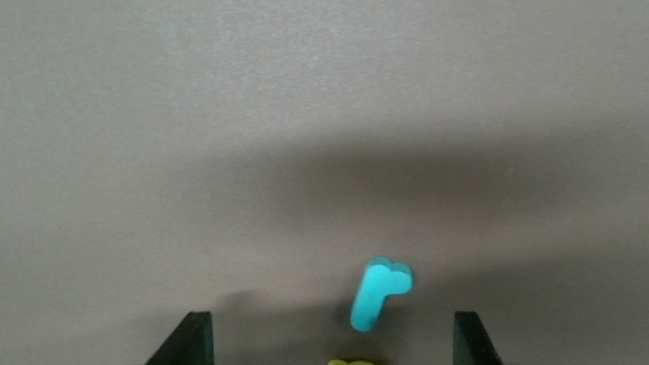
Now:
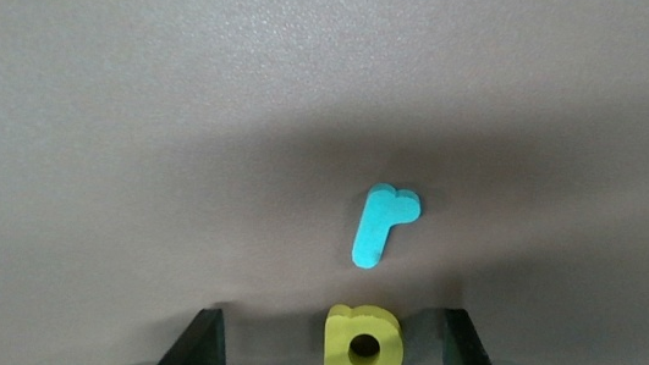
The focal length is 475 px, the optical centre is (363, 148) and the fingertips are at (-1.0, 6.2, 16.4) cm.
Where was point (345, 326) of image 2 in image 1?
out of view
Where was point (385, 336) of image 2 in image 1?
out of view
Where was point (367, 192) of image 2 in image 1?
[366, 264]
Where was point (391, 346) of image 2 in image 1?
out of view
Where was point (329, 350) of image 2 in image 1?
out of view
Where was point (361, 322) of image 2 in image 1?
out of view
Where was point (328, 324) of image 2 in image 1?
out of view
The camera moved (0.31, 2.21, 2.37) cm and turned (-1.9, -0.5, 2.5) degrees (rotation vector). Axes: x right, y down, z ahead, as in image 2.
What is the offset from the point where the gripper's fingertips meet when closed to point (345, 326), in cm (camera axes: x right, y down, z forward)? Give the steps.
In image 1: out of view, so can't triangulate
Depth by eye ≈ 14.8 cm
Right of the camera = (x - centre x) * depth / focal length = (345 - 363) * 14.8 / 475 = -0.6 cm
Down from the camera = (y - centre y) * depth / focal length = (326 - 148) * 14.8 / 475 = 5.5 cm
From the fingertips = (right, down, depth) - fingertips = (-0.6, 5.5, 14.8) - (-1.0, 6.2, 16.4) = (0.4, -0.7, -1.6) cm
Between the fingers? yes
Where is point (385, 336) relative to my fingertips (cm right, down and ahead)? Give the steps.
In image 1: out of view, so can't triangulate
Depth by eye ≈ 14.9 cm
Right of the camera = (x - centre x) * depth / focal length = (385 - 363) * 14.9 / 475 = 0.7 cm
Down from the camera = (y - centre y) * depth / focal length = (336 - 148) * 14.9 / 475 = 5.9 cm
From the fingertips = (right, down, depth) - fingertips = (0.7, 5.9, 14.9) - (-1.0, 6.2, 16.4) = (1.7, -0.3, -1.5) cm
Between the fingers? yes
